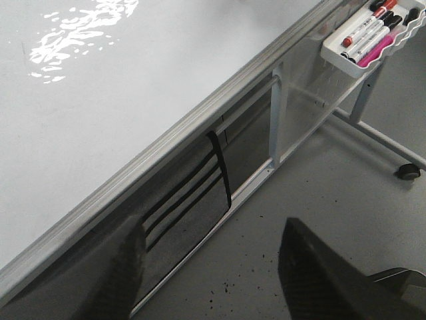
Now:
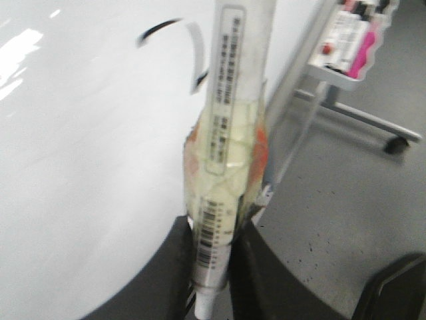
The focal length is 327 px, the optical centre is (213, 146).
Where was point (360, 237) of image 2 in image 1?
[352, 245]
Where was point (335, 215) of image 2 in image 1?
[333, 220]
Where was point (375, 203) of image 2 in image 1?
[374, 218]
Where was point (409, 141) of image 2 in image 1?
[421, 170]
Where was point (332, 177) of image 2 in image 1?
[339, 187]
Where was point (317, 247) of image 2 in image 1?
hidden
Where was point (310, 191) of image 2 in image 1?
[315, 194]
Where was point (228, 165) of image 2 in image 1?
out of view
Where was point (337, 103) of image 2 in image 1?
[359, 121]
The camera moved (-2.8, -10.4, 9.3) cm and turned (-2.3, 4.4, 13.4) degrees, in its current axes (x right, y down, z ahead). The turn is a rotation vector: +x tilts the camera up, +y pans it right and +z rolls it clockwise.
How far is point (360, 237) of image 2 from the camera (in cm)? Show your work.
Same point in image 1: (352, 245)
Lens distortion: small
Without the rotation = (352, 245) rotated by (2.3, -4.4, -13.4) degrees = (339, 198)
Shift in y = 198 − 237 = -39 px
Pixels from centre = 198 − 146 = 52 px
Depth = (focal length × move down − pixels from centre × move ahead) / shift = (327 × (-10.4) − 52 × 9.3) / (-39) = (-3400.8 − 483.6) / (-39) = -3884.4 / (-39) = 99.6 cm
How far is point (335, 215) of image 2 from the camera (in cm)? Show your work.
Same point in image 1: (333, 220)
Lens distortion: small
Without the rotation = (333, 220) rotated by (2.3, -4.4, -13.4) degrees = (317, 179)
Shift in y = 179 − 215 = -36 px
Pixels from centre = 179 − 146 = 33 px
Depth = (focal length × move down − pixels from centre × move ahead) / shift = (327 × (-10.4) − 33 × 9.3) / (-36) = (-3400.8 − 306.9) / (-36) = -3707.7 / (-36) = 103.0 cm
